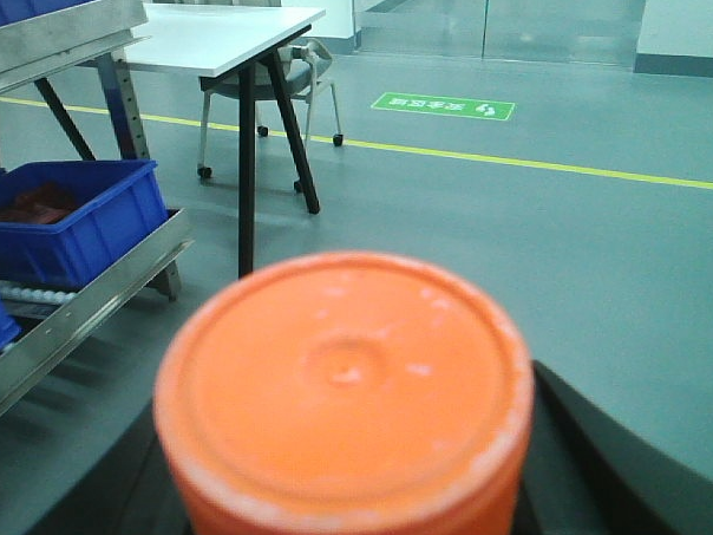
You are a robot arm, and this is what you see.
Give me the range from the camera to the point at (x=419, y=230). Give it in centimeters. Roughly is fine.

Its depth is about 211 centimeters.

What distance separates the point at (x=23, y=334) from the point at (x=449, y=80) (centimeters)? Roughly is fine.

Around 300 centimeters.

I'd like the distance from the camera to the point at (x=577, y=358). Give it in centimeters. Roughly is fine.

155 centimeters from the camera.

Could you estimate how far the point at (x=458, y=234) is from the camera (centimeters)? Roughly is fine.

The point at (x=458, y=234) sits about 209 centimeters away.

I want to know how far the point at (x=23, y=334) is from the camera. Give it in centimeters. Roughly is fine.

The point at (x=23, y=334) sits about 121 centimeters away.

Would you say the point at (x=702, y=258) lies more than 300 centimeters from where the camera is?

no

